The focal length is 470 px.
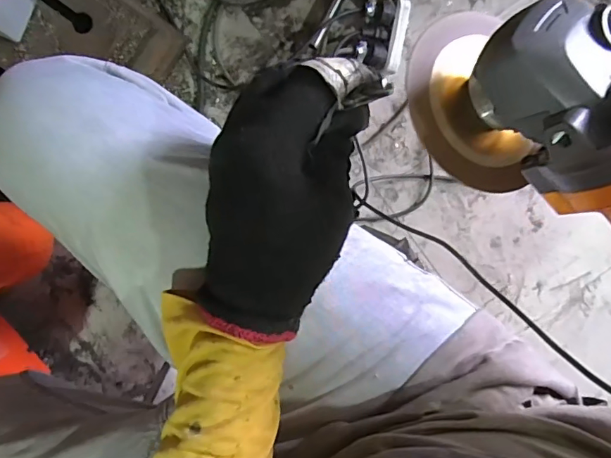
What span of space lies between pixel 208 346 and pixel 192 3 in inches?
28.54

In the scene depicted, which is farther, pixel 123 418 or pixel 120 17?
pixel 120 17

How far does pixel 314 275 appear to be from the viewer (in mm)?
266

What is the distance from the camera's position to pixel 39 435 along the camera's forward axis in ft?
1.32

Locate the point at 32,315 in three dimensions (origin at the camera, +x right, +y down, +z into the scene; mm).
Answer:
(-494, 157, 817)

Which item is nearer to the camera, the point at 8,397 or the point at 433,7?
the point at 8,397

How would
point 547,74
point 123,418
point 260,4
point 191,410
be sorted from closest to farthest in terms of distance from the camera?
1. point 547,74
2. point 191,410
3. point 123,418
4. point 260,4

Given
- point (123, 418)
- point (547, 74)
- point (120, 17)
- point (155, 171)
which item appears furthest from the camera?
point (120, 17)

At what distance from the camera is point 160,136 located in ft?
1.03

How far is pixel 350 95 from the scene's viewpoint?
0.25m

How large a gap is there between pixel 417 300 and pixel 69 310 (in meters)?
0.72

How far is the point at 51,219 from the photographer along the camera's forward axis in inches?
12.24

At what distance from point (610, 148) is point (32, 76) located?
0.33 meters

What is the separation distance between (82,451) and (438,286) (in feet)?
1.03

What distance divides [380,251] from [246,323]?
13.6 centimetres

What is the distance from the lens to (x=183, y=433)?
0.840 feet

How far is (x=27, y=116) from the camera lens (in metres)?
0.30

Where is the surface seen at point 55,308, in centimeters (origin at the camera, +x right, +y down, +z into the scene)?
(-45.5, 14.5, 82.6)

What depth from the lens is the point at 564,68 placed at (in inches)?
7.54

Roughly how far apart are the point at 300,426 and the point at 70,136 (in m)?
0.24

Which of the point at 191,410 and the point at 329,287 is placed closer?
the point at 191,410

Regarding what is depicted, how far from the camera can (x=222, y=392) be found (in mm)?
249

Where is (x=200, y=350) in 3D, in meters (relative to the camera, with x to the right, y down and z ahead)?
(-0.060, 0.069, 0.263)
